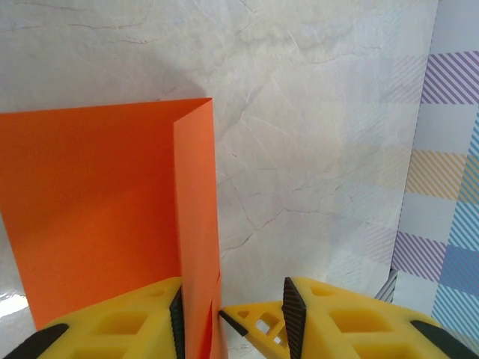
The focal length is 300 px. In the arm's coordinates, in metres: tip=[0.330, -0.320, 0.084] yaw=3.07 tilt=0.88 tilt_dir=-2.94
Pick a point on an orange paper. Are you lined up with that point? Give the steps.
Orange paper: pixel (108, 186)
Going straight down, the gripper lands at: (133, 238)
Offset right in the picture ≈ -0.009 m
Offset up in the picture ≈ 0.025 m
Picture right, in the arm's axes = (cos(yaw), sin(yaw)) = (cos(3.07), sin(3.07)) = (-0.997, 0.072)
Picture up, in the arm's axes = (-sin(yaw), cos(yaw)) = (-0.072, -0.997)
Move = offset right × picture right + offset up × picture up = -0.009 × (-0.997, 0.072) + 0.025 × (-0.072, -0.997) = (0.007, -0.026) m
Target = tip + move = (0.330, -0.320) + (0.007, -0.026) = (0.337, -0.346) m
Length of the move = √(0.007² + (-0.026)²) = 0.027 m
Lined up (within 0.02 m)? 0.027 ≥ 0.02, so no
